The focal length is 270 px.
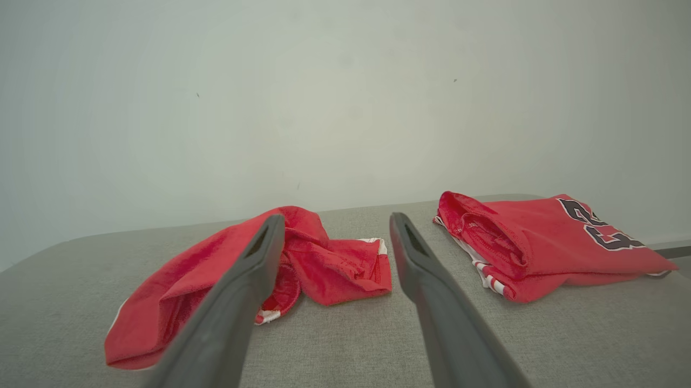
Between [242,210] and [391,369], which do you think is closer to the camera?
[391,369]

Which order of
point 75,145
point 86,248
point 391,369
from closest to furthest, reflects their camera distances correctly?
1. point 391,369
2. point 86,248
3. point 75,145

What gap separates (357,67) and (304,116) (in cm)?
15.6

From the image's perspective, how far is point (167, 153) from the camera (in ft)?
2.129

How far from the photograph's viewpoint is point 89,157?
2.175 ft

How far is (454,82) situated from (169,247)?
0.638 metres

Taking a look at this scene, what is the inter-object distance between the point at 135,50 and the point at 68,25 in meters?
0.167

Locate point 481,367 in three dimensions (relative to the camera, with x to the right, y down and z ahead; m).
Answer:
(0.029, 0.032, 0.055)

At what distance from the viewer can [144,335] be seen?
7.79 inches

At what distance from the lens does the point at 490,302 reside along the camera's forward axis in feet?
0.832

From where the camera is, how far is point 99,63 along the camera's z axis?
0.573 m

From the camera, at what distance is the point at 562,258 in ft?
0.837

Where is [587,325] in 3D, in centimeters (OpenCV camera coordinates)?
(21.2, 9.8, 22.0)

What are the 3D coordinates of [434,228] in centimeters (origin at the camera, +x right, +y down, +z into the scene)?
(13.1, 2.0, 38.5)

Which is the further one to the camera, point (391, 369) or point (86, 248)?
point (86, 248)

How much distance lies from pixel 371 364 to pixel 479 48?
0.622 meters

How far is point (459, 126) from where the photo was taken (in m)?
0.596

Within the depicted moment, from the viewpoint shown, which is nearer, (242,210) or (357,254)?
(357,254)

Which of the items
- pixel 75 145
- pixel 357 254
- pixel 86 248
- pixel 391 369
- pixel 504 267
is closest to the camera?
pixel 391 369

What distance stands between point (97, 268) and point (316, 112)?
492mm

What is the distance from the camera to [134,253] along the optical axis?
1.386 feet

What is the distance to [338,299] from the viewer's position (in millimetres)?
262

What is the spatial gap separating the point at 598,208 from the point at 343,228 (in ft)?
2.300
